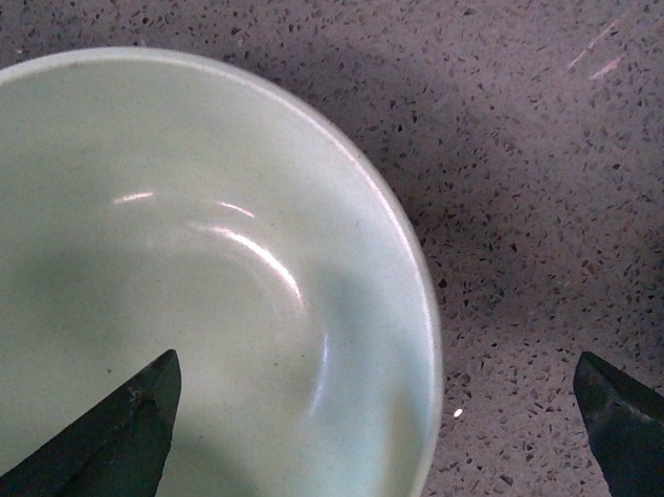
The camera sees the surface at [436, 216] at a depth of 15.6 centimeters.
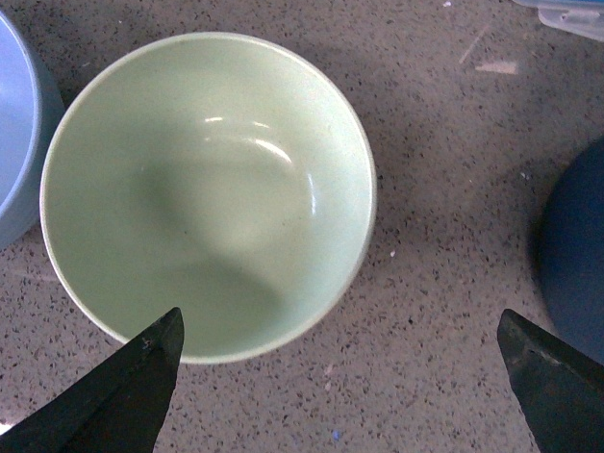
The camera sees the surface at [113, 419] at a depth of 6.8 centimeters.
